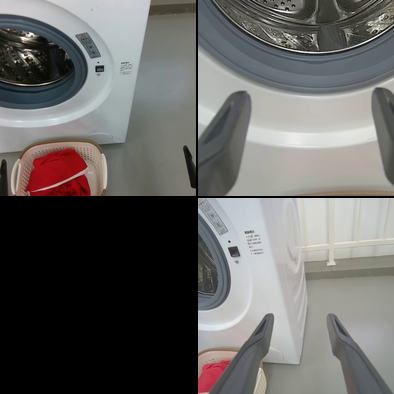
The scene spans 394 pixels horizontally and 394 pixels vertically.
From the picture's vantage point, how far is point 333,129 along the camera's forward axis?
0.44 metres

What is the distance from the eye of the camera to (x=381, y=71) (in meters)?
0.38

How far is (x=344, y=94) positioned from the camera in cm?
40.6

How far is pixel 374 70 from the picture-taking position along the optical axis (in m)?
0.38

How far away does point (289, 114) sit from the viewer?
42.6cm

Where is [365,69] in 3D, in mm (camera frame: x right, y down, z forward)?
(88, -35, 379)

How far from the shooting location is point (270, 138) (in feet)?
1.43

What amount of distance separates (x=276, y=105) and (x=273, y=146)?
0.06 metres

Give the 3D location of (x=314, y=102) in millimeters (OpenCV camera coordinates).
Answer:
(26, 7, 414)

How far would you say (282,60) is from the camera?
1.327 feet

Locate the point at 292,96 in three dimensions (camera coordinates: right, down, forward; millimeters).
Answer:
(-4, -2, 407)

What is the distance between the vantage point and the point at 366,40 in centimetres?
41.0

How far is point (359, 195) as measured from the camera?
484 mm
